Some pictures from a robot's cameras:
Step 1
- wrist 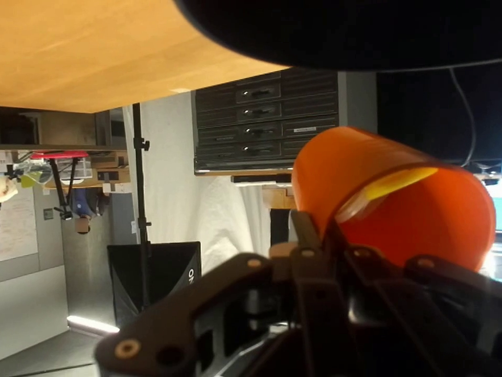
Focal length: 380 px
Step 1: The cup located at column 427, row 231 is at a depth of 0.6 ft.
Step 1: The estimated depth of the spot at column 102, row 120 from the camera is 9.9 ft.
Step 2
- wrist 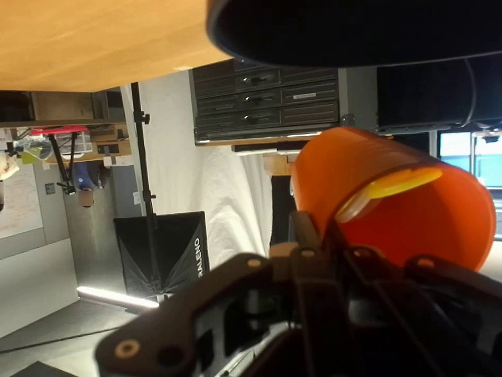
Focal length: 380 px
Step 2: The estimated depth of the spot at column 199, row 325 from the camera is 0.3 ft.
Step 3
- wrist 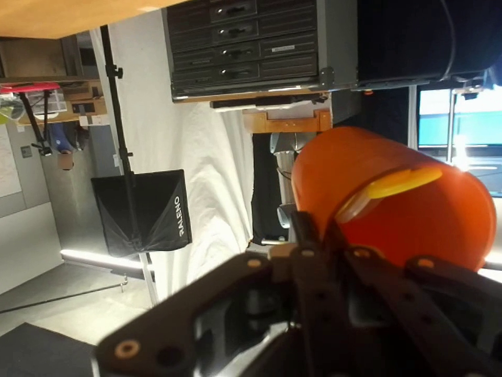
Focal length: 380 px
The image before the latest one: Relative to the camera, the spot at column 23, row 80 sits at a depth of 1.7 ft.
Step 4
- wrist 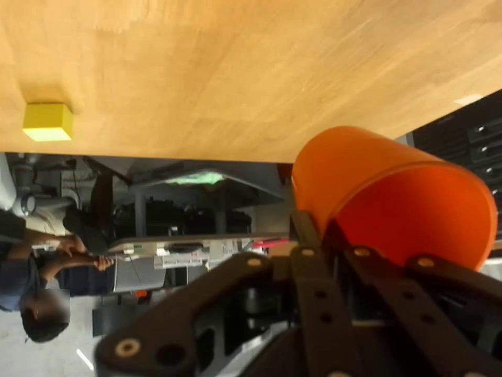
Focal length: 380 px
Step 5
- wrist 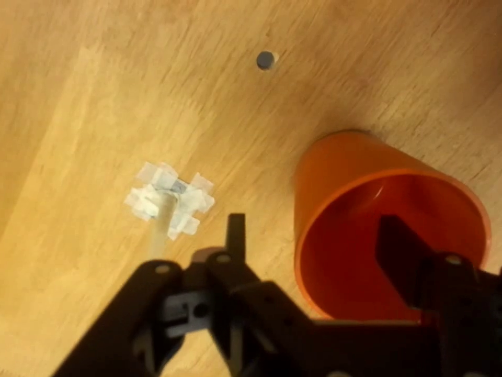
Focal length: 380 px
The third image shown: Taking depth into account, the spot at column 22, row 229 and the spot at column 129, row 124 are 15.8 ft apart.
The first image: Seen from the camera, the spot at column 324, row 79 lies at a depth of 4.5 ft.
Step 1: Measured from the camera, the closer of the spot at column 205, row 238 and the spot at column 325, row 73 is the spot at column 325, row 73.
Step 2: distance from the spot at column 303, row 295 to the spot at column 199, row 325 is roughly 0.1 ft
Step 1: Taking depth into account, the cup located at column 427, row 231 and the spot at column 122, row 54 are 1.0 ft apart.
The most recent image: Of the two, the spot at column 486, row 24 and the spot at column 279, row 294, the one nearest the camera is the spot at column 279, row 294.
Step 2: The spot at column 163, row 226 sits 5.0 ft from the camera.
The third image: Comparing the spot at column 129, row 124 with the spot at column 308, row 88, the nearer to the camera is the spot at column 308, row 88.
